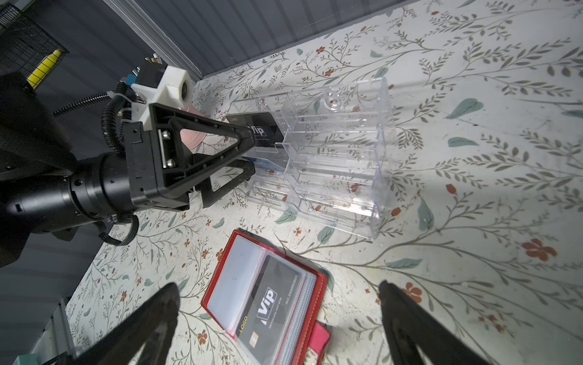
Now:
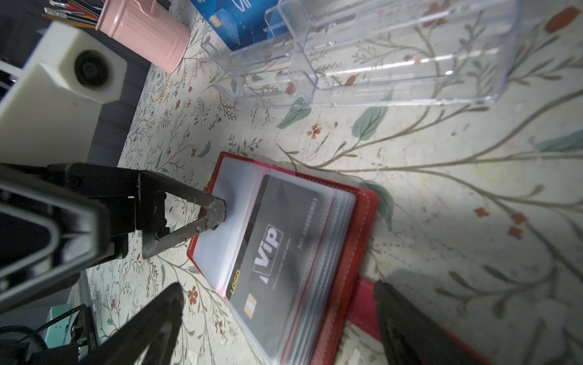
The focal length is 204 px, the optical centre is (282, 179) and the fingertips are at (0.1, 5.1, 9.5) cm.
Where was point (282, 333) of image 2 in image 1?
[274, 354]
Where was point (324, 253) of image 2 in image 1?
[299, 307]
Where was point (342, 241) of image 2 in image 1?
[309, 301]
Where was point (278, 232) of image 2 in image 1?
[274, 293]
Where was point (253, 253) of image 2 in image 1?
[257, 305]
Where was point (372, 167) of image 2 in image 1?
[325, 260]
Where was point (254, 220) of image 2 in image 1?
[259, 283]
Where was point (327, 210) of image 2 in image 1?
[302, 283]
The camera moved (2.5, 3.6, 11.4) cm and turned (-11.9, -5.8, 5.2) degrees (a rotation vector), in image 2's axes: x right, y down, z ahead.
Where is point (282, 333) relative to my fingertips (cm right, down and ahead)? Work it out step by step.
Match in image 1: (274, 354)
Lens distortion: small, but non-square pixels can throw off triangulation
Depth ≈ 10.6 cm
Right of the camera ≈ 0.0 cm
Down from the camera ≈ 7.5 cm
Offset = (right, down, depth) - fingertips = (0.0, 7.5, 10.6) - (0.1, 5.1, 9.5) = (-0.1, 2.4, 1.1) cm
Would the fingertips close on that exact spot? no
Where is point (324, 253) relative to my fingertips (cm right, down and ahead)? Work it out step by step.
Match in image 1: (299, 307)
Lens distortion: small
With the camera's turn undone = (299, 307) rotated by (11.9, 5.8, -5.2) degrees = (326, 253)
Shift in x = 326 - 324 = 2 px, too small to triangulate
Depth ≈ 10.3 cm
Right of the camera ≈ 2.1 cm
Down from the camera ≈ 3.5 cm
Offset = (right, down, depth) - fingertips = (2.1, 3.5, 10.3) - (0.1, 5.1, 9.5) = (2.0, -1.6, 0.8) cm
Would the fingertips close on that exact spot? maybe
